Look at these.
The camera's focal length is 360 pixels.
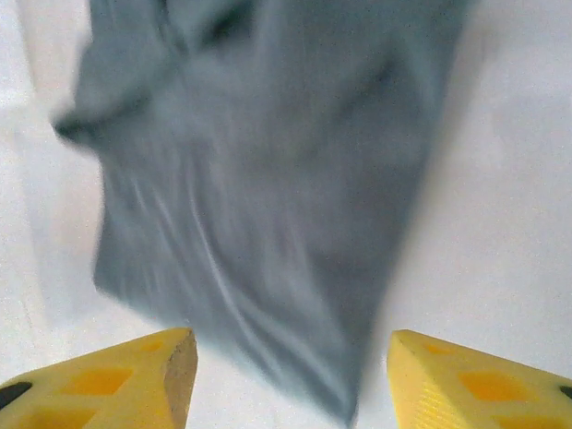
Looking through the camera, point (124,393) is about 2.4 inches away.
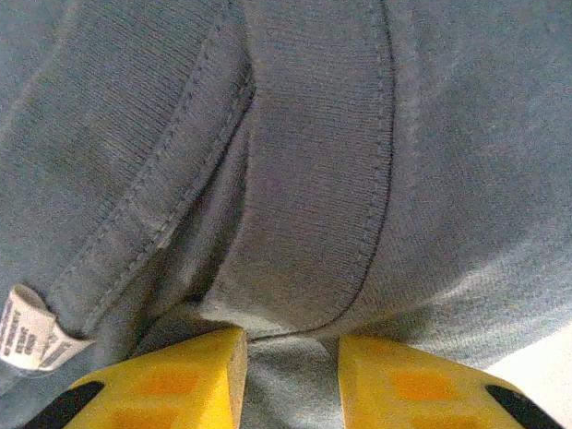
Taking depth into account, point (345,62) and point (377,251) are 1.6 inches apart.
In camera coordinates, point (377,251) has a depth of 3.1 inches.
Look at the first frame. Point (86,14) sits 11.1 inches from the camera.
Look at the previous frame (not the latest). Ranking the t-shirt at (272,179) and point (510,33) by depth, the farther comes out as the t-shirt at (272,179).
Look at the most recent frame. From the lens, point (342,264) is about 3.1 inches away.
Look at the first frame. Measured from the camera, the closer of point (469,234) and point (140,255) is point (469,234).
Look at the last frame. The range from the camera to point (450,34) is 2.9 inches.
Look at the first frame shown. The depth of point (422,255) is 7.1 inches.
